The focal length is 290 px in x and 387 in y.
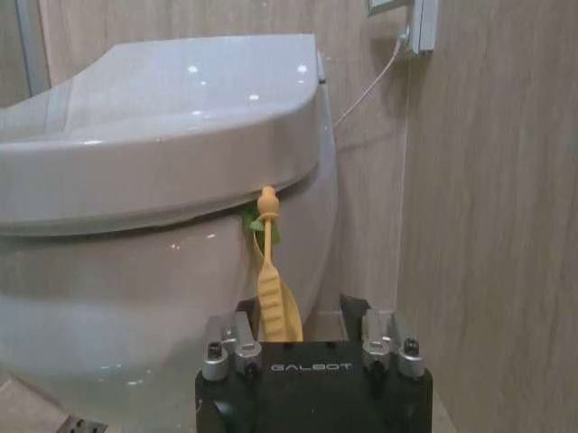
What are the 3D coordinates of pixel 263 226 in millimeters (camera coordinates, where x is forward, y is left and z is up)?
(227, 22, -4)

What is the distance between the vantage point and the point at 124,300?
183mm

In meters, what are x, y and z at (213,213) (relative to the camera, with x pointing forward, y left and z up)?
(0.211, 0.057, 0.004)

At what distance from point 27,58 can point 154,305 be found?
3.071 feet

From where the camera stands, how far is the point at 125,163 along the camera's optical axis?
0.188 meters

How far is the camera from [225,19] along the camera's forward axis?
2.484 feet

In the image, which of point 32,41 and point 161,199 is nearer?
point 161,199

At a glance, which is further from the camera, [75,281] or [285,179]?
[285,179]

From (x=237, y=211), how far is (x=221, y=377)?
0.387 feet

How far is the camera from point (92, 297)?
7.06 inches

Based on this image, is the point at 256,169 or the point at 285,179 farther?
the point at 285,179

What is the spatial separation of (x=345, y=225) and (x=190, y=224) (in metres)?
0.659

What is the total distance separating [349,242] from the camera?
0.820 meters

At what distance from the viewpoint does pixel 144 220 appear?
179 mm

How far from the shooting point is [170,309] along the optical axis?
0.639ft

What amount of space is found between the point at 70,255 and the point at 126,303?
0.041 meters

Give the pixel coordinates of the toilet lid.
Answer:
(172, 89)

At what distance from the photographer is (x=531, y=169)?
1.215 feet
